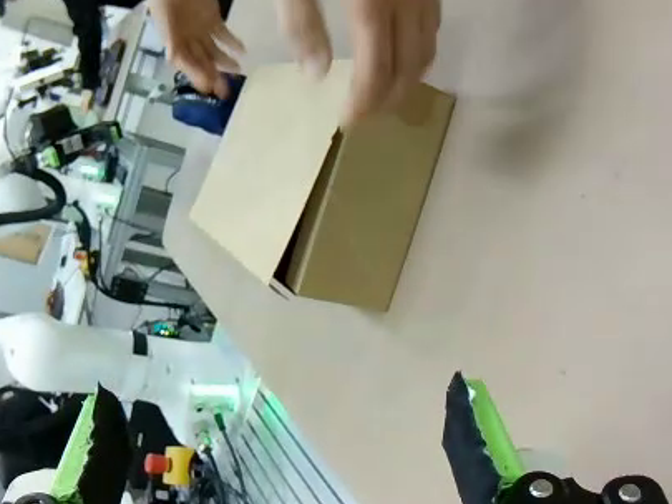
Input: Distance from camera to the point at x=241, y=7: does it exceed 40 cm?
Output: yep
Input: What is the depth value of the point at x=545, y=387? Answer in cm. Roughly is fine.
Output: roughly 34 cm
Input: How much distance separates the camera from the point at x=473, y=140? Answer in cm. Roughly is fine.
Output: roughly 44 cm
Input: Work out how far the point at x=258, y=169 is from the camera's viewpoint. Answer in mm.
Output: roughly 533 mm
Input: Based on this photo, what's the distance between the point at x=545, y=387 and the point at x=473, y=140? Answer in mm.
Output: roughly 192 mm
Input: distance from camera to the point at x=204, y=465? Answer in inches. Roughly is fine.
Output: roughly 39 in
